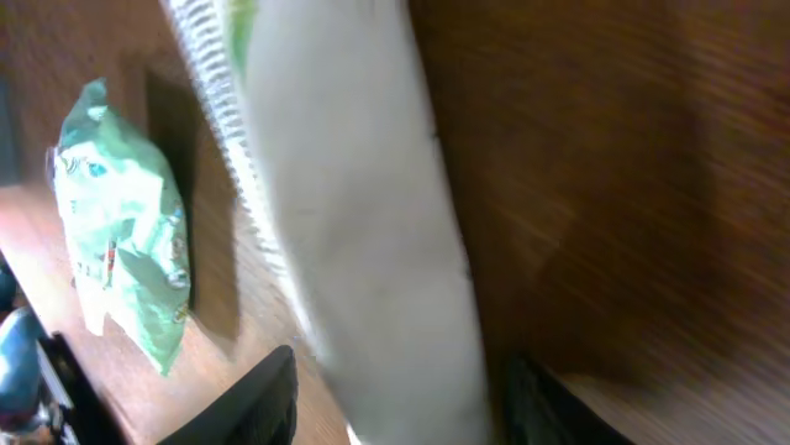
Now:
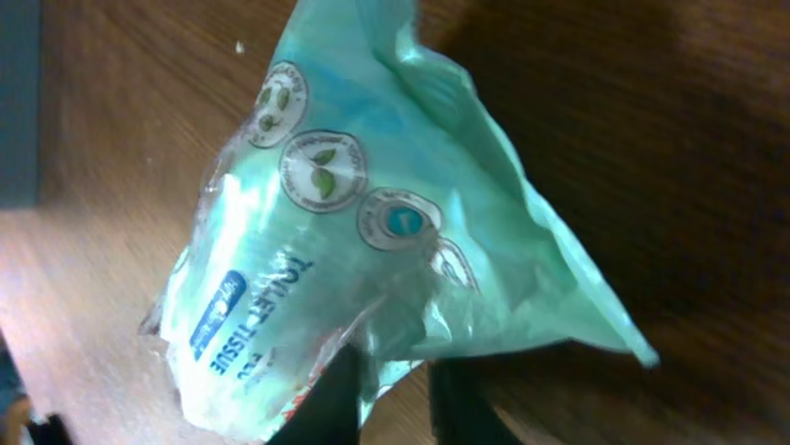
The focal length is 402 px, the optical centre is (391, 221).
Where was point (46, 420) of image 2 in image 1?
[52, 337]
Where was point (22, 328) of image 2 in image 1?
[30, 274]
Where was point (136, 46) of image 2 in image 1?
[52, 76]
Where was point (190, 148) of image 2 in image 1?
hidden
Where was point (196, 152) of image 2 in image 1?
hidden
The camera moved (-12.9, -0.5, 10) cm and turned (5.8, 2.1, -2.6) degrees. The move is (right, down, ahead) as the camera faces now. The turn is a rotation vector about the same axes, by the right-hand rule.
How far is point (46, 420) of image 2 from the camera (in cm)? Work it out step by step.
In image 1: (52, 337)
Lens distortion: small
Corrected for the turn = (52, 337) rotated by (-5.8, -2.1, 2.6) degrees = (7, 370)
Disparity in y = 370 - 420 = -50 px
Pixels from centre = 370 - 221 = 149 px
Depth = (focal length * move down - pixels from centre * move ahead) / disparity = (402 * (-0.5) - 149 * 10) / (-50) = (-201 - 1490) / (-50) = -1691 / (-50) = 33.8 cm
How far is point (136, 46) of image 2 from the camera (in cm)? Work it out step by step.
In image 1: (52, 76)
Lens distortion: small
Corrected for the turn = (52, 76) rotated by (-5.8, -2.1, 2.6) degrees = (44, 101)
Disparity in x = 44 - 136 = -92 px
Pixels from centre = 44 - 391 = -347 px
Depth = (focal length * move right - pixels from centre * move ahead) / disparity = (402 * (-12.9) - (-347) * 10) / (-92) = (-5185.8 - (-3470)) / (-92) = -1715.8 / (-92) = 18.6 cm
